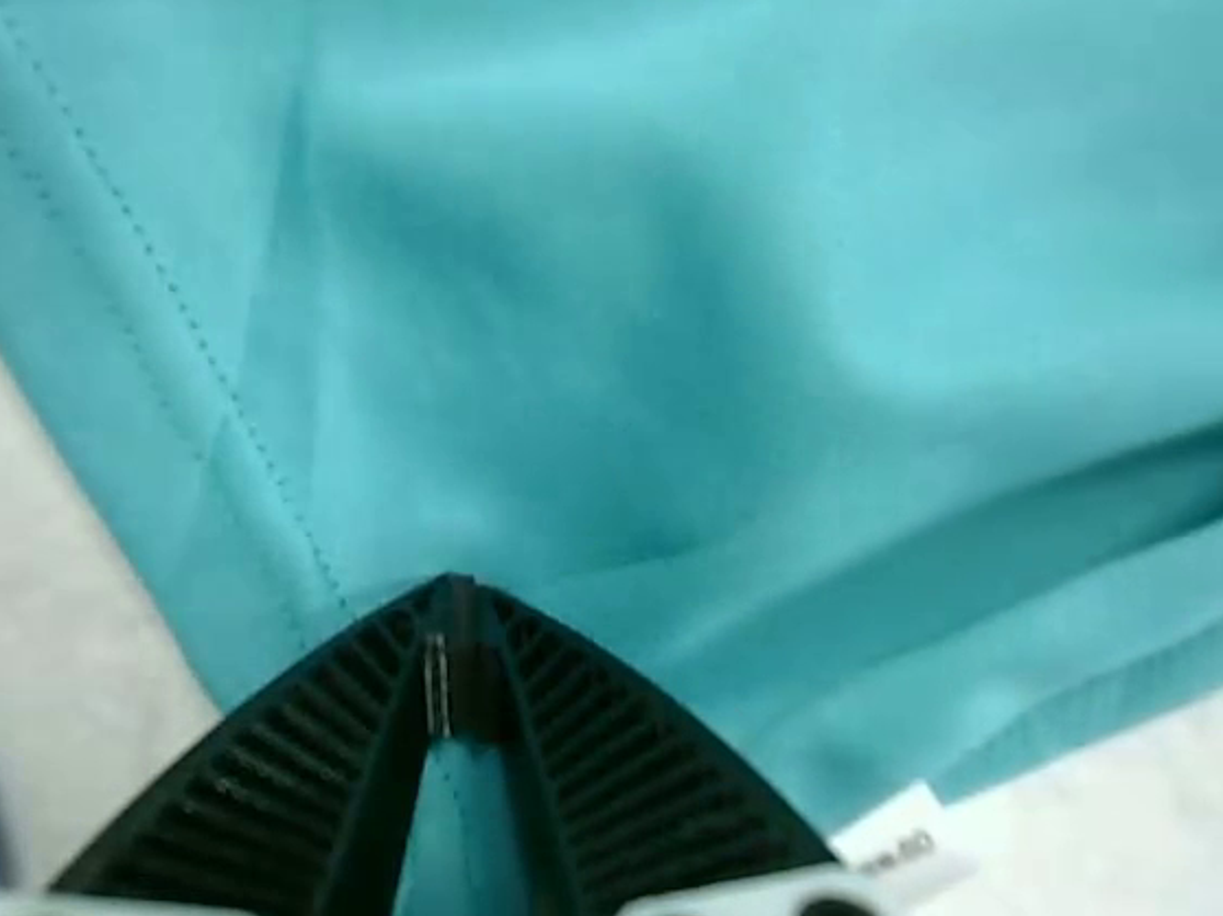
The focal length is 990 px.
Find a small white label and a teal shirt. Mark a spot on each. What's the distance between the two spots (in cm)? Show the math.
Small white label: pixel (901, 844), depth ≈ 12.0 cm
Teal shirt: pixel (746, 301), depth ≈ 11.6 cm
Gap across the image ≈ 6.8 cm
Depth gap = 12.0 − 11.6 = 0.4 cm
Distance = √(gap across the image² + depth gap²) = √(6.8² + 0.4²) = 6.8 cm
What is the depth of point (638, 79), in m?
0.117
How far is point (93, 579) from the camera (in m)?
0.127
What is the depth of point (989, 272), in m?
0.116
